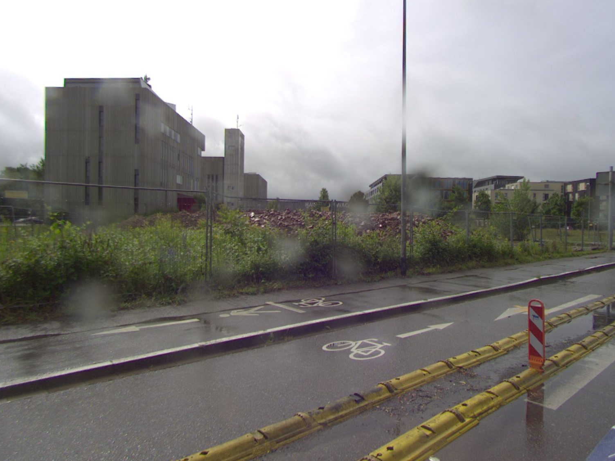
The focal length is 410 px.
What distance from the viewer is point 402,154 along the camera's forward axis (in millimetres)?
11622

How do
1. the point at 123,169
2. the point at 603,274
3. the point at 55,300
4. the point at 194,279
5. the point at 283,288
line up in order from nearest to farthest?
the point at 55,300, the point at 194,279, the point at 283,288, the point at 603,274, the point at 123,169

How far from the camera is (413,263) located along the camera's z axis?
12597mm

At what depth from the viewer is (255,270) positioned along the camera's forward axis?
29.6ft

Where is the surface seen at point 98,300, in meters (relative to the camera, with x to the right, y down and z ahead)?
(-3.53, 1.14, 6.81)

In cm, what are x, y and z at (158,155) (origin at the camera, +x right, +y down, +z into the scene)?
(-2800, -1353, 7537)

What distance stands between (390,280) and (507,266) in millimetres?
6479

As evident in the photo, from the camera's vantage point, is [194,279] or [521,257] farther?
[521,257]

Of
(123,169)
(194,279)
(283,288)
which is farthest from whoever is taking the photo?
(123,169)

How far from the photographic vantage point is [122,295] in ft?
22.9

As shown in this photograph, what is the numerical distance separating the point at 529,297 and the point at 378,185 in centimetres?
5282

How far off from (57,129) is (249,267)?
7594 centimetres

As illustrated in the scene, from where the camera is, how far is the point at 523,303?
27.6 feet

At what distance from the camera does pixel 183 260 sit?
8.09 m

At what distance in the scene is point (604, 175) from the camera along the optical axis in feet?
86.2

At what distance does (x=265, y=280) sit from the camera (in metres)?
8.93

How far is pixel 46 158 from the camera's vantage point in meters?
69.5

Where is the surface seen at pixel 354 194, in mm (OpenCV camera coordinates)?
(7944, -5727, 68056)

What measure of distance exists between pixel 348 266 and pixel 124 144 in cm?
6889

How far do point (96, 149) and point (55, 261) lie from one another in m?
72.3

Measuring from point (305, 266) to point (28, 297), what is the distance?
18.1 ft

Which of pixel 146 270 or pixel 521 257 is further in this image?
pixel 521 257
